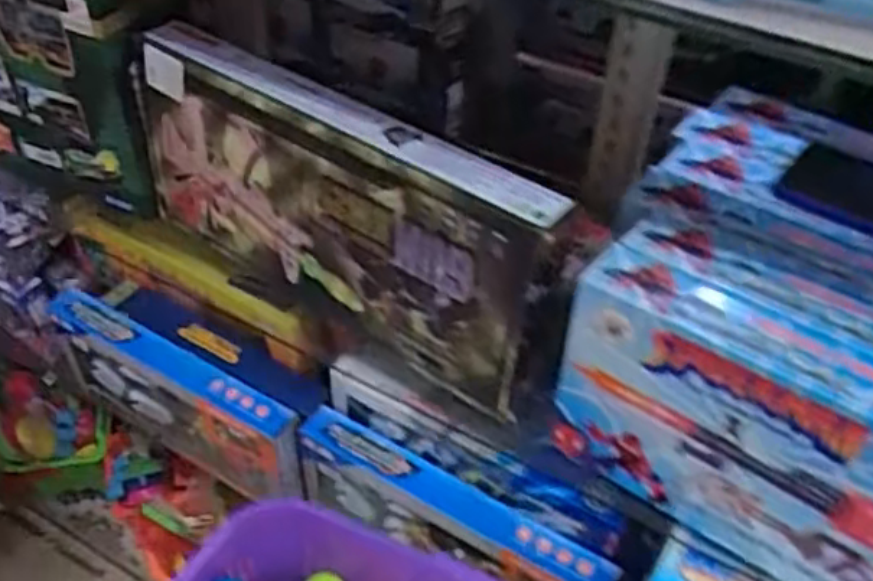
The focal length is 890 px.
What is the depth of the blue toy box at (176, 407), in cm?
106.7
